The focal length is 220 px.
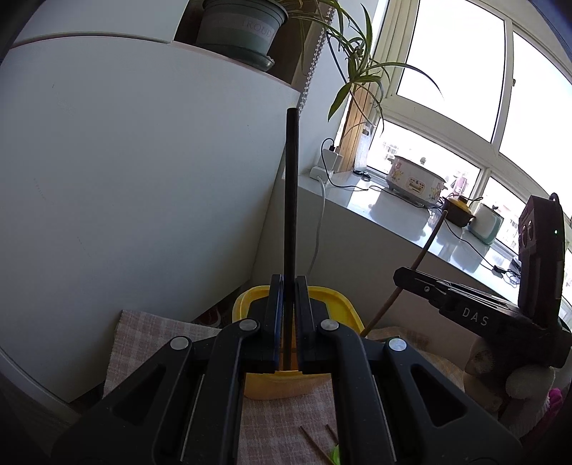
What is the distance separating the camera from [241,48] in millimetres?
229

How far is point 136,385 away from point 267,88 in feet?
1.275

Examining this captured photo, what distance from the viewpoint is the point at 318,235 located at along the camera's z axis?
0.463 metres

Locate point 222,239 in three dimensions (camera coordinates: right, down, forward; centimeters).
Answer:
(-12.4, 2.6, 42.5)

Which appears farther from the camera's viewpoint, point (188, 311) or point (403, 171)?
point (403, 171)

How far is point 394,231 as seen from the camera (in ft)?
1.331

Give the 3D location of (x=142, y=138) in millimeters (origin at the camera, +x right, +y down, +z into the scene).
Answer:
(-154, -94, 188)

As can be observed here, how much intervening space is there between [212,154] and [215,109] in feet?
0.223

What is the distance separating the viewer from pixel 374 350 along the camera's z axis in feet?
0.228

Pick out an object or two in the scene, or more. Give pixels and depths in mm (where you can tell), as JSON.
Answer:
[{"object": "black chopstick", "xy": [290, 200]}, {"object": "yellow container", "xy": [332, 304]}, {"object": "checked cloth", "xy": [142, 336], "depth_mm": 249}, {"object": "white cabinet", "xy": [125, 178], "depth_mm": 192}]

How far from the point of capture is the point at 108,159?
0.163m

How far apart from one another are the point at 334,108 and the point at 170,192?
234mm

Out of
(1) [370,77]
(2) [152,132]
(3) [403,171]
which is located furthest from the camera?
(3) [403,171]

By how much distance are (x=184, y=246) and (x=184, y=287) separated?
0.096 metres

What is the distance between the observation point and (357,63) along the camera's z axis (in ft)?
0.702

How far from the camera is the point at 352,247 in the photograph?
44.9cm

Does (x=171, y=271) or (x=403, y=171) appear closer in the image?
(x=171, y=271)

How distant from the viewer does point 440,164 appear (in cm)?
91.4
